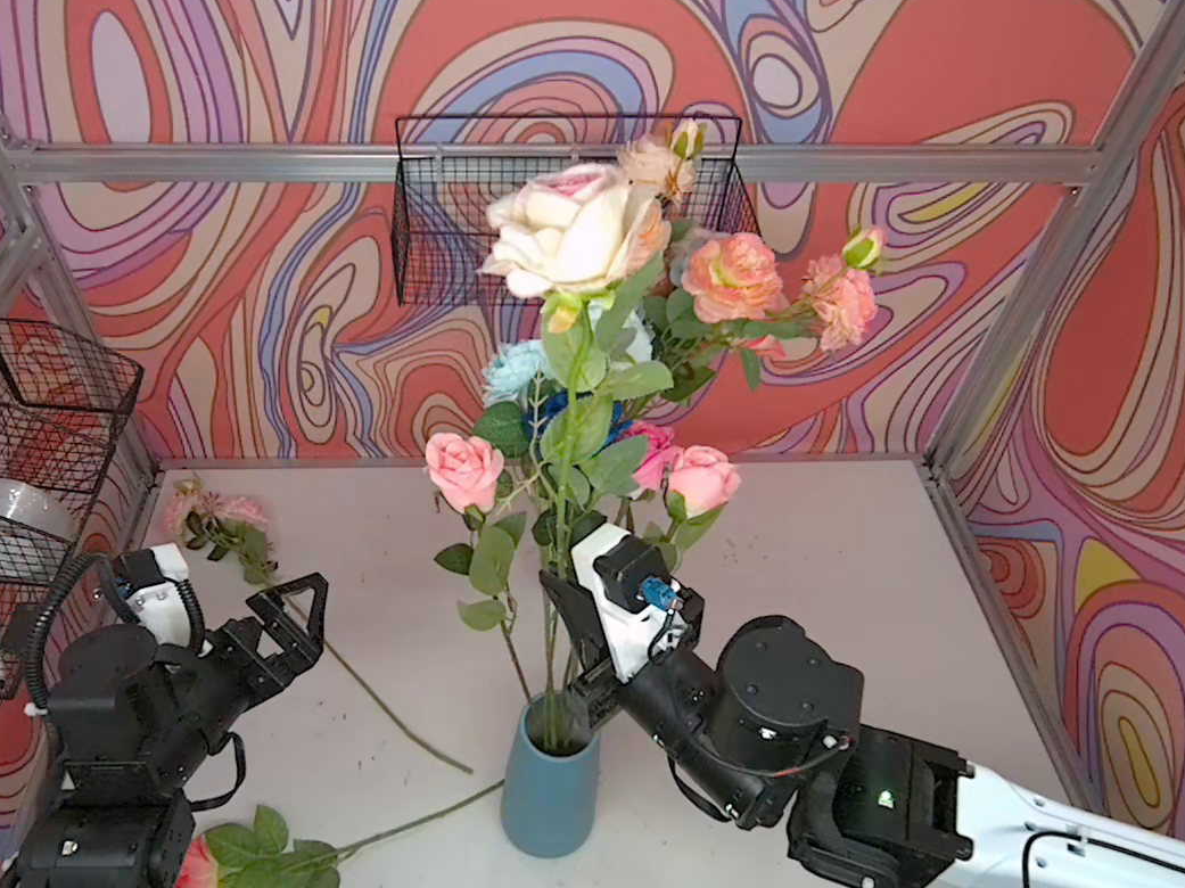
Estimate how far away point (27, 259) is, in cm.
93.4
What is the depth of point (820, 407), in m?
1.23
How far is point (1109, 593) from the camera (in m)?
0.94
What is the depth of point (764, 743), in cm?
41.9
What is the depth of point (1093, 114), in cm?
92.0
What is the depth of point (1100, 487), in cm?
94.9
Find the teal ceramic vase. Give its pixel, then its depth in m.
(548, 810), 0.891 m
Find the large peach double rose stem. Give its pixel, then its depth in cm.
(734, 293), 66.7 cm
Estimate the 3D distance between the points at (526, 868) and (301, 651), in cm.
39.1
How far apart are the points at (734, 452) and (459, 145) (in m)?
0.61
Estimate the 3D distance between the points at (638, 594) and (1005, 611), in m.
0.91
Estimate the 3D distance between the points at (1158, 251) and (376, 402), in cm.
93.6
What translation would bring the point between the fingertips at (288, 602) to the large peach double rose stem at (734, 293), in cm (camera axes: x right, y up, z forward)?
36.6, 25.0, -3.6
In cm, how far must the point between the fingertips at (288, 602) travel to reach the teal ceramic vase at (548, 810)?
37.7
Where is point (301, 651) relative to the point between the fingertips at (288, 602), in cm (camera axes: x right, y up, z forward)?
3.4, -2.9, -9.5
